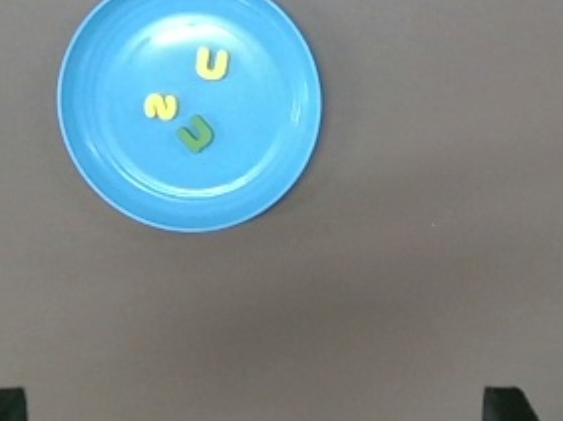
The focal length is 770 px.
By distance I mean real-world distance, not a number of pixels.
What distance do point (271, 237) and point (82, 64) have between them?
0.198 meters

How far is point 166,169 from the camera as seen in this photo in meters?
0.602

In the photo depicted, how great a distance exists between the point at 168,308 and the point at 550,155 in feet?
1.076

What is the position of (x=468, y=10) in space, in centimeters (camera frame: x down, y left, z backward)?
(-15.3, -14.4, -57.4)

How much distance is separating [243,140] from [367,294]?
161mm

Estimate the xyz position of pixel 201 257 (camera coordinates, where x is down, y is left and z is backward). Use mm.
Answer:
(36, 63, -627)

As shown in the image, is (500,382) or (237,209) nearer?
(237,209)

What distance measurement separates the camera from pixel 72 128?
1.915ft

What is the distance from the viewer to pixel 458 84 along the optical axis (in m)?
0.588

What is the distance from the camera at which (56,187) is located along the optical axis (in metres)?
0.616

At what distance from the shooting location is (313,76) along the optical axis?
0.567m

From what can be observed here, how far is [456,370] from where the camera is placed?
0.646 meters

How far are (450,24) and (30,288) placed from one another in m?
0.394

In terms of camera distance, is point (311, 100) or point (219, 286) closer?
point (311, 100)

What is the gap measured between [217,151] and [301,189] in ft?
0.237

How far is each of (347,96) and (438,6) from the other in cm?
9.8

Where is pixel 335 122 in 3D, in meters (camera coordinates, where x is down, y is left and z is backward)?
(-0.070, -0.042, -0.598)

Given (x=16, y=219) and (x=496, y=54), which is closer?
(x=496, y=54)

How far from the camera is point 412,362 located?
645mm

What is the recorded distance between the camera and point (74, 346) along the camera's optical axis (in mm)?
649

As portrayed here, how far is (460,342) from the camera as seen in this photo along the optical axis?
25.20 inches
